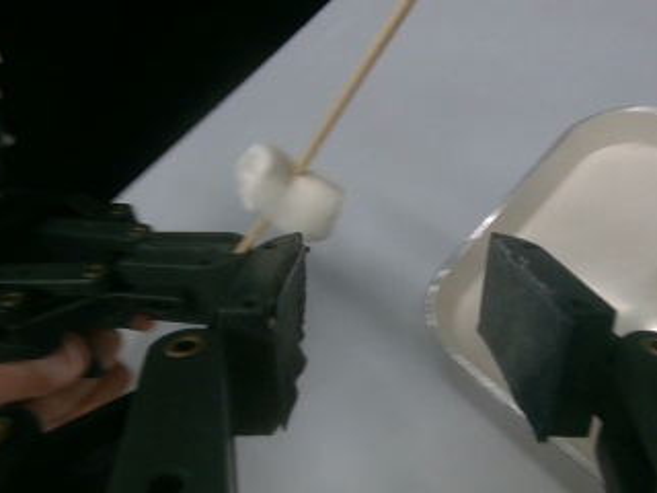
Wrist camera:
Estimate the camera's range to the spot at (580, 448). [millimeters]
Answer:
About 151 millimeters
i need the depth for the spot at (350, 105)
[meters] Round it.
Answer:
About 0.34 meters
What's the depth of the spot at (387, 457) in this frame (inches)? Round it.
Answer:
About 7 inches
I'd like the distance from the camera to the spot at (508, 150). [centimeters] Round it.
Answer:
About 25 centimeters
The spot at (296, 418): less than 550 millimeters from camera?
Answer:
Yes
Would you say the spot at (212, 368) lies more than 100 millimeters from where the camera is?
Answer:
No
